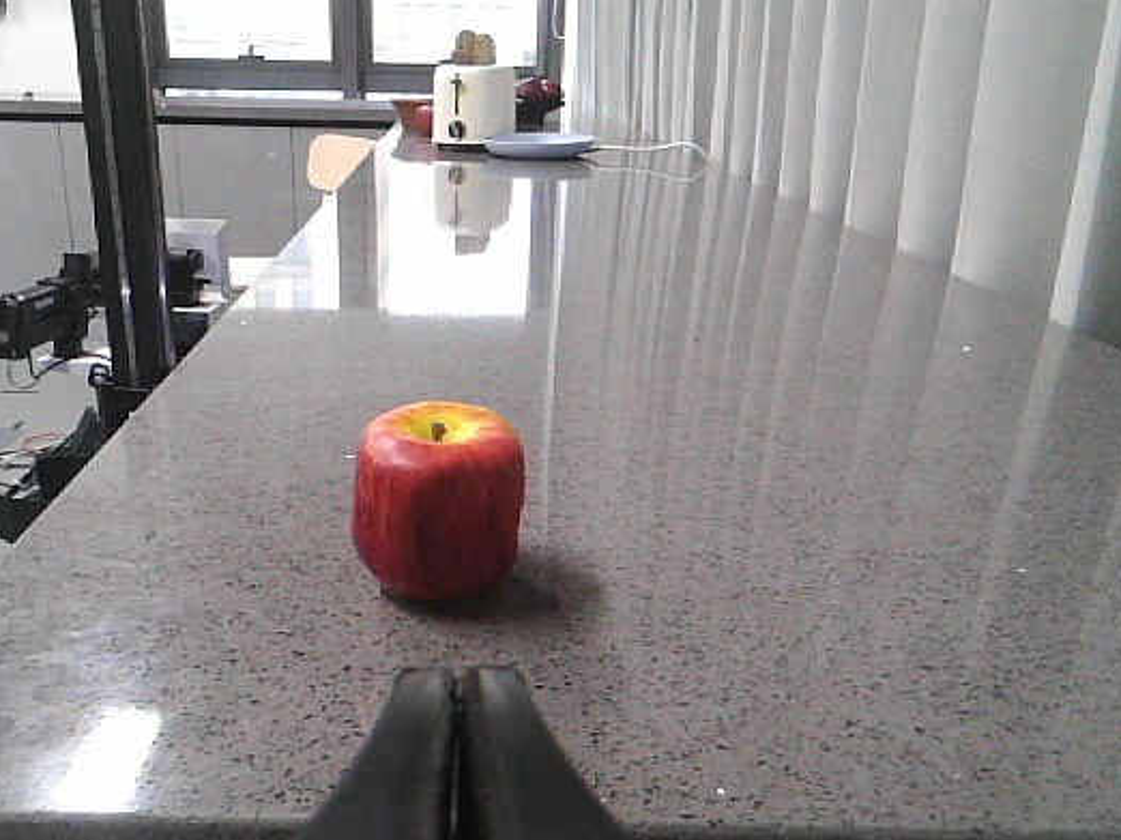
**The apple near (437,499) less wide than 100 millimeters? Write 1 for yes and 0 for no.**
1

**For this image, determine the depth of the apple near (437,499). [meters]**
0.364

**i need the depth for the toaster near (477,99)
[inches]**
87.8

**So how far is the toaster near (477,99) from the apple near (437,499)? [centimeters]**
202.8

